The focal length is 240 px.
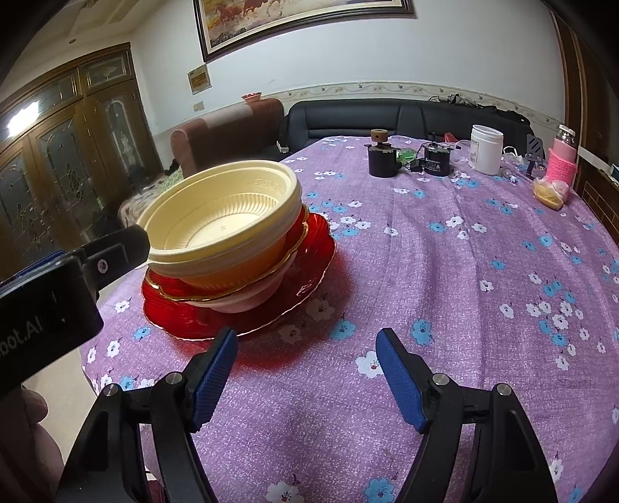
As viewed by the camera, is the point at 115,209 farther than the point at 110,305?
Yes

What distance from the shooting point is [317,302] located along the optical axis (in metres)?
0.223

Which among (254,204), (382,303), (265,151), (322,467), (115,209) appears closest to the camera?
(322,467)

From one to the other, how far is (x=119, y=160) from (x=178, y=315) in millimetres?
3261

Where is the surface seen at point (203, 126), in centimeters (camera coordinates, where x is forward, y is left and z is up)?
(110.1, 58.6, 80.7)

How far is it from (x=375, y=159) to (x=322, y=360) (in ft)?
1.267

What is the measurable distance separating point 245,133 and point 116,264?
162.8cm

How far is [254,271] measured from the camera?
0.525ft

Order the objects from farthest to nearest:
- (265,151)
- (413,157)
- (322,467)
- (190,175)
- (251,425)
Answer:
(265,151) → (190,175) → (413,157) → (251,425) → (322,467)

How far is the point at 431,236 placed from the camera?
271 mm

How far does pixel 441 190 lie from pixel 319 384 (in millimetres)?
367

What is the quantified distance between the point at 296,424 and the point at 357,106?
1.679 meters

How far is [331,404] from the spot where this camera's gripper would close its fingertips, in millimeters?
65

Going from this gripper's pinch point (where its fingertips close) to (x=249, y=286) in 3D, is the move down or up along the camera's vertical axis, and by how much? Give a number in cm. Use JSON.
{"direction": "up", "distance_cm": 2.4}

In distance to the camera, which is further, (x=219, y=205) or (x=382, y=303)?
(x=219, y=205)

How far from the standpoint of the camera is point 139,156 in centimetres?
233.9

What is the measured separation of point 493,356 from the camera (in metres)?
0.144

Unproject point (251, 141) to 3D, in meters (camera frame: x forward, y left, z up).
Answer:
(1.462, 0.381, 0.876)

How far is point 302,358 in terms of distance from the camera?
179 millimetres

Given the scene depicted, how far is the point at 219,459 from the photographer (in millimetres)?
116

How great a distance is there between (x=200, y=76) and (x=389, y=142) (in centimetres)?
232.1

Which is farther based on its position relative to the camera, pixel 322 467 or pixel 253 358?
pixel 253 358

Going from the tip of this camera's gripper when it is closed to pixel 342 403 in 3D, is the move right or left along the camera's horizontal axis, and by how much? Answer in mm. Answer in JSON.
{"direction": "right", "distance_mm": 24}

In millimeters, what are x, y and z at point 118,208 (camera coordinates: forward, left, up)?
(2155, 2259, 714)

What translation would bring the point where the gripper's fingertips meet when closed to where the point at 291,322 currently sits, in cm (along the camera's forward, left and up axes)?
(7.9, 1.4, -1.2)

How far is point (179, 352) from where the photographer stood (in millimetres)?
189

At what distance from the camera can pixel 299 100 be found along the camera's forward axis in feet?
5.232
